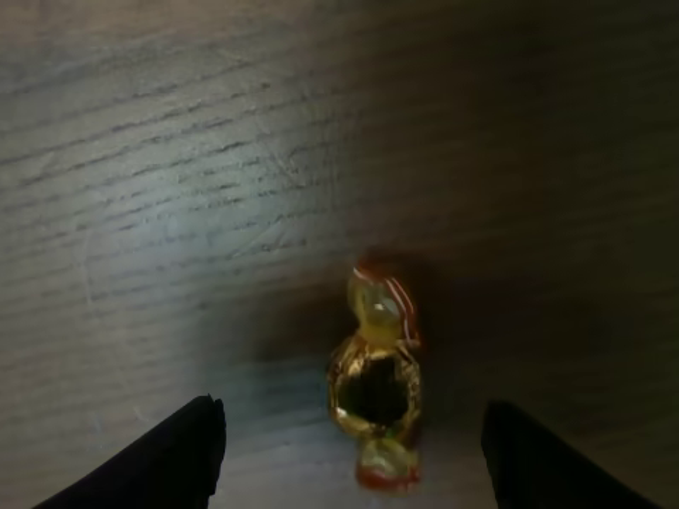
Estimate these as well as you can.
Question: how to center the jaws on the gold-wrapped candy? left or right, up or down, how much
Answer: 0.002 metres to the right; 0.005 metres up.

